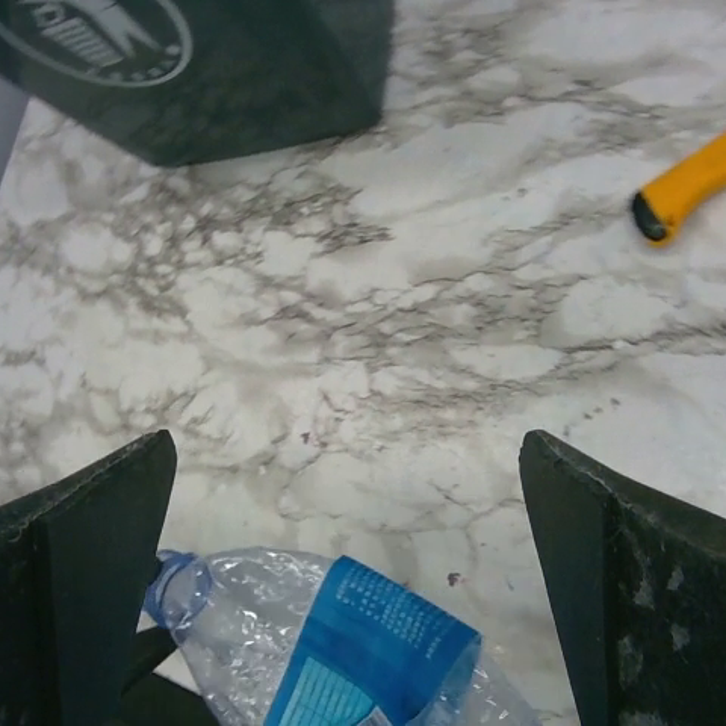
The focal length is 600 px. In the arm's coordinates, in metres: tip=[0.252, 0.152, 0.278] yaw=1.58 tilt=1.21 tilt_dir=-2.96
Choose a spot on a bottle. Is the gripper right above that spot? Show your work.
Bottle: pixel (294, 639)
Where the gripper would land: (535, 507)
Error right in the picture ≈ -0.069 m
Error up in the picture ≈ -0.058 m
Picture right, in the arm's axes = (cos(yaw), sin(yaw)) = (cos(1.58), sin(1.58)) = (-0.009, 1.000)
Picture up, in the arm's axes = (-sin(yaw), cos(yaw)) = (-1.000, -0.009)
Move = error right × picture right + error up × picture up = -0.069 × (-0.009, 1.000) + (-0.058) × (-1.000, -0.009) = (0.059, -0.068) m
Target = tip + move = (0.252, 0.152) + (0.059, -0.068) = (0.311, 0.084) m
Distance to move = √(0.059² + (-0.068)²) = 0.090 m
Lined up (within 0.02 m)? 0.090 ≥ 0.02, so no
